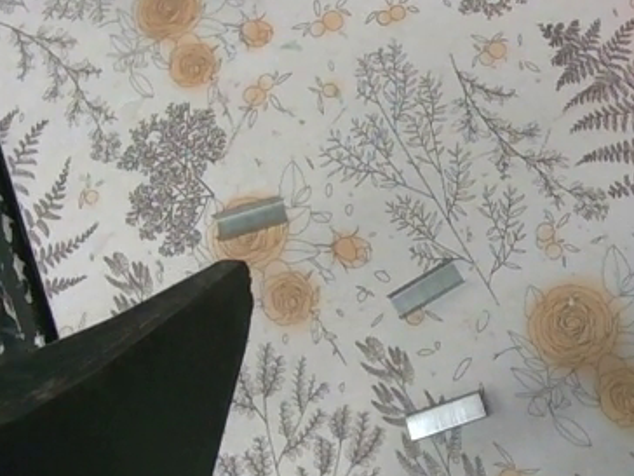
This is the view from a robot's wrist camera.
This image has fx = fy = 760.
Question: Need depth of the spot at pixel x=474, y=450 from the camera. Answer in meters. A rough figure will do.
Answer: 0.35 m

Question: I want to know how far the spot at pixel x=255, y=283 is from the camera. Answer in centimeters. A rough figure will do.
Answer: 40 cm

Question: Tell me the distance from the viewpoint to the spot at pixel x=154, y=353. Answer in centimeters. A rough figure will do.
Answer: 11 cm

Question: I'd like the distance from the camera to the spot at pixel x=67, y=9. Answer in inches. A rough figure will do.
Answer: 18 in

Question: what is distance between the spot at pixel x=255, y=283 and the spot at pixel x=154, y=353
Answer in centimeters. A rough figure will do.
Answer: 29 cm

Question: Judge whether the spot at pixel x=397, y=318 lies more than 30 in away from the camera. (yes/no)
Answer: No

